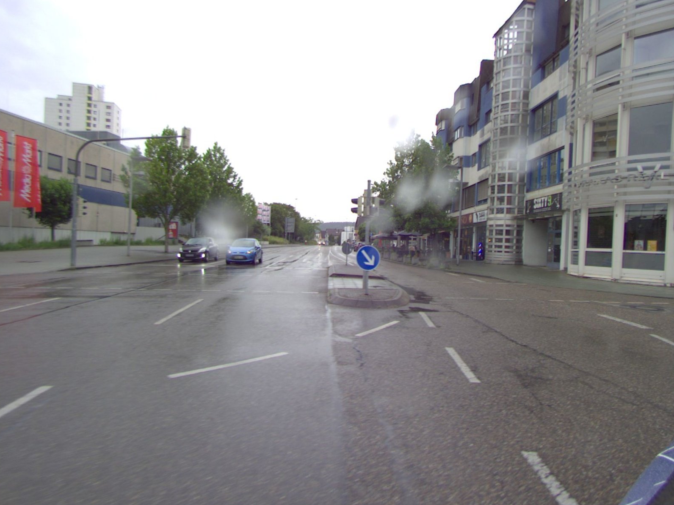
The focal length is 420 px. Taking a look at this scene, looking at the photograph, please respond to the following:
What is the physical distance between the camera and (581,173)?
19.7 meters

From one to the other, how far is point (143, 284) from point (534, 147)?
25.7 meters

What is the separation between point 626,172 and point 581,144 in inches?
109

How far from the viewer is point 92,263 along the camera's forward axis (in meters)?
20.9

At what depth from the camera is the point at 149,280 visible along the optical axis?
1456 cm

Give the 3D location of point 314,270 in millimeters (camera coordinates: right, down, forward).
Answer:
(-1079, 831, 20508)

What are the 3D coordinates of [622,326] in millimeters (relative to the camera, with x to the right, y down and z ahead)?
(5384, 1342, 7954)

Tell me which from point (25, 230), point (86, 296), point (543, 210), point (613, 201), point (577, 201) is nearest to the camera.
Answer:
point (86, 296)

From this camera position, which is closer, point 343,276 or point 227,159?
point 343,276

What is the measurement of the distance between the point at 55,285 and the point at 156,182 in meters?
20.4

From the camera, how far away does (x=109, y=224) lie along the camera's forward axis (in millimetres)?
48998

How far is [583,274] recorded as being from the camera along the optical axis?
19.8 metres

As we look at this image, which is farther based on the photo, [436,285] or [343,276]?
[343,276]

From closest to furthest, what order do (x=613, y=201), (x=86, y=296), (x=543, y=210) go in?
(x=86, y=296) < (x=613, y=201) < (x=543, y=210)

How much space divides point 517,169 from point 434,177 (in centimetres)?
574

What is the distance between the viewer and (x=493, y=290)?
13.5 m

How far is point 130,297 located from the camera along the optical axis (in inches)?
413

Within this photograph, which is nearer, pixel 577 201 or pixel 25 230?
pixel 577 201

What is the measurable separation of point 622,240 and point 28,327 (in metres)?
20.6

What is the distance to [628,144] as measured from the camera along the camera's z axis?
17.9 metres

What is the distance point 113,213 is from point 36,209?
18.4 meters

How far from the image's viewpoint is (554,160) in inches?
1133

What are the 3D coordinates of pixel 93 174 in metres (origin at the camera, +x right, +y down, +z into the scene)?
(-26.83, -8.28, 46.16)
